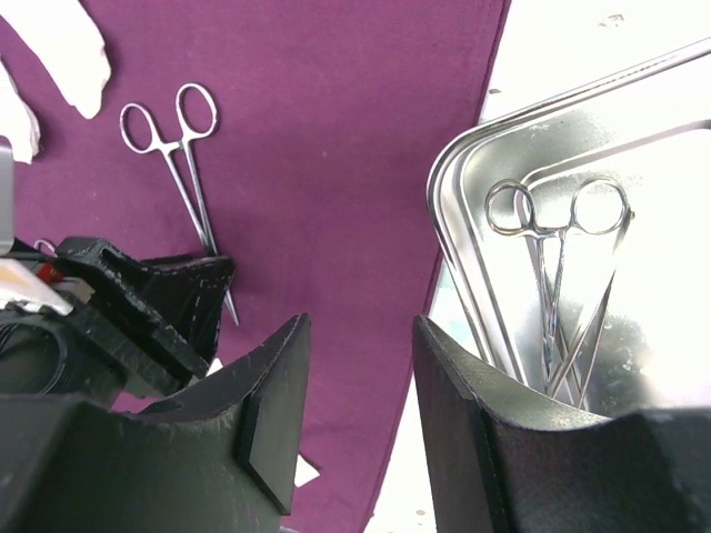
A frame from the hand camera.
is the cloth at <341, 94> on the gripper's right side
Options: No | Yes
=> No
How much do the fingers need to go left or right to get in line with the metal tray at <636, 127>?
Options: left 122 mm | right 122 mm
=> right 122 mm
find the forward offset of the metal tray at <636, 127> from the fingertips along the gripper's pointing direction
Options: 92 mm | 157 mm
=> 92 mm
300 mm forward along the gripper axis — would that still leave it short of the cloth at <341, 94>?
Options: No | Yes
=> No
